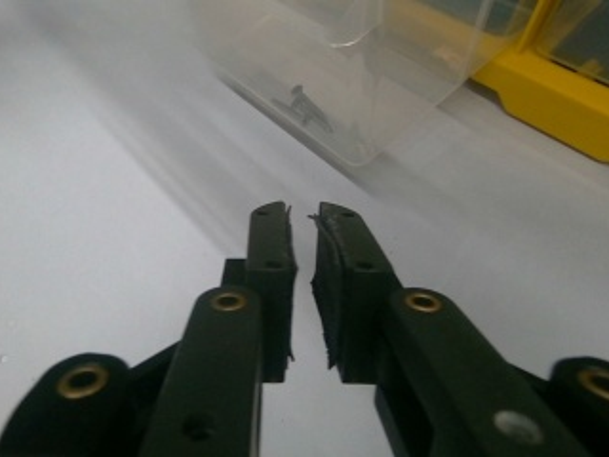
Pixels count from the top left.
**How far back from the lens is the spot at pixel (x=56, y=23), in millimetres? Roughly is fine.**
Close to 281 millimetres.

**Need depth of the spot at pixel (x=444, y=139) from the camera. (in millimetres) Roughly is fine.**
The camera is 212 millimetres from the spot at pixel (x=444, y=139).

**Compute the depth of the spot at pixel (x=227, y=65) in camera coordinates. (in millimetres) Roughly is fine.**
The camera is 228 millimetres from the spot at pixel (x=227, y=65).

